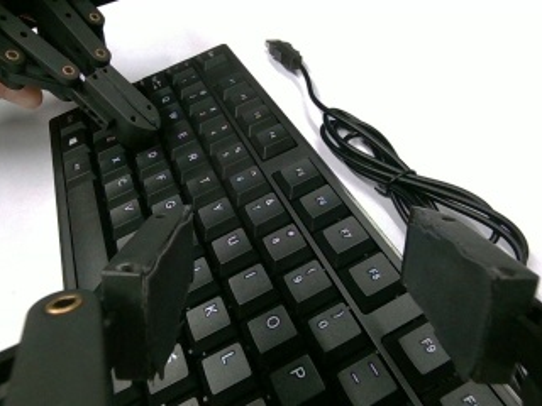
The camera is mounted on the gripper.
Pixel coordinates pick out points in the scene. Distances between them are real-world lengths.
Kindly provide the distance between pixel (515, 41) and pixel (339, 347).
22.4 cm

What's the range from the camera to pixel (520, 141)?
18.3 cm

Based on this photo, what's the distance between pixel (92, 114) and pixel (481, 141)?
19.9 cm

